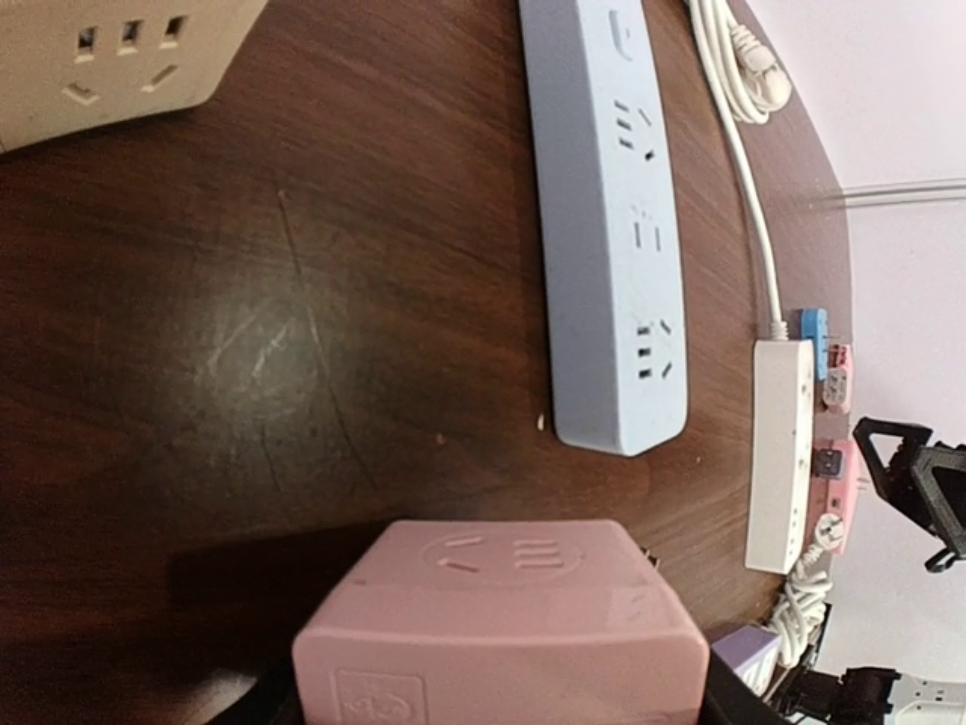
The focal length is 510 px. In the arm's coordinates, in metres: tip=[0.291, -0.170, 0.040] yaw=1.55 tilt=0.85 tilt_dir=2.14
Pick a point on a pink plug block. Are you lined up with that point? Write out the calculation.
Pink plug block: pixel (461, 623)
Going straight down, the gripper lands at: (399, 584)
Error right in the image: about -0.025 m (measured parallel to the ground, though from here the point appears right of the landing spot)
Error up in the image: about 0.020 m (measured parallel to the ground, though from here the point appears below the landing spot)
Image right, in the arm's axes = (cos(yaw), sin(yaw)) = (cos(1.55), sin(1.55)) = (0.021, 1.000)
Image up, in the arm's axes = (-sin(yaw), cos(yaw)) = (-1.000, 0.021)
Move = error right * image right + error up * image up = -0.025 * (0.021, 1.000) + 0.020 * (-1.000, 0.021) = (-0.021, -0.025) m
New position = tip + move = (0.291, -0.170) + (-0.021, -0.025) = (0.270, -0.195) m
Distance to move = sqrt((-0.021)^2 + (-0.025)^2) = 0.033 m
Lined up (within 0.02 m)? 0.033 >= 0.02, so no
